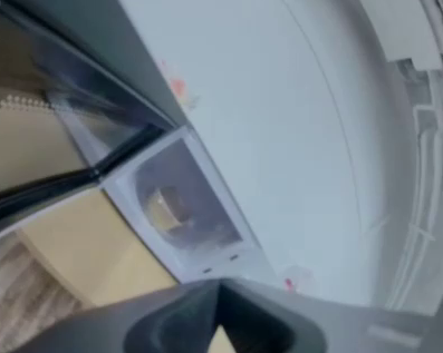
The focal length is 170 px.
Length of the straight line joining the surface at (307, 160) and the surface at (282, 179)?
0.26 m

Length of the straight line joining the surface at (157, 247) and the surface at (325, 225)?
1.57 m

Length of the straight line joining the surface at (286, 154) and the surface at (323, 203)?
0.61 m

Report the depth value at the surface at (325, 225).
1.40 m

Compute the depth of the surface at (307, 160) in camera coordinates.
1.25 m

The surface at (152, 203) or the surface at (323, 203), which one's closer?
the surface at (152, 203)

